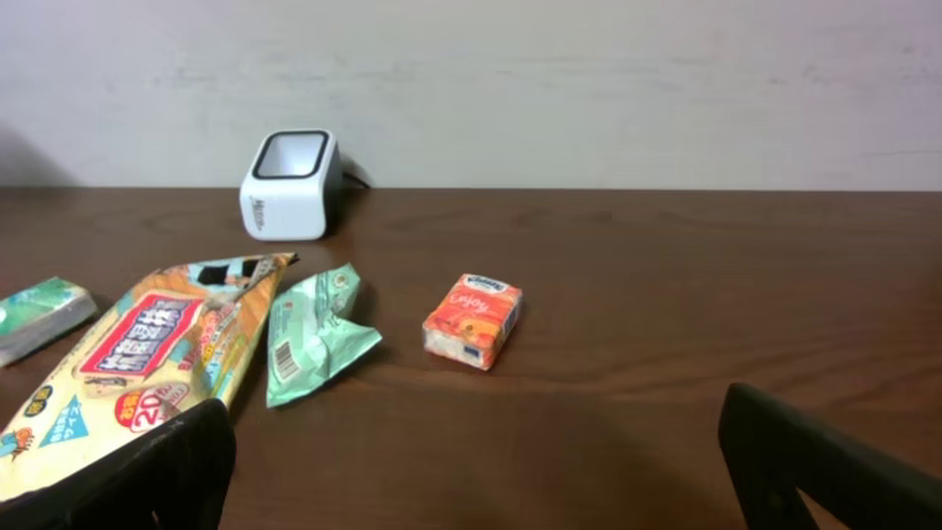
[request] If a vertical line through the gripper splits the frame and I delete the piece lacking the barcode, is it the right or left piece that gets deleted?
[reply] right
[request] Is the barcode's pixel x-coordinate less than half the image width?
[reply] yes
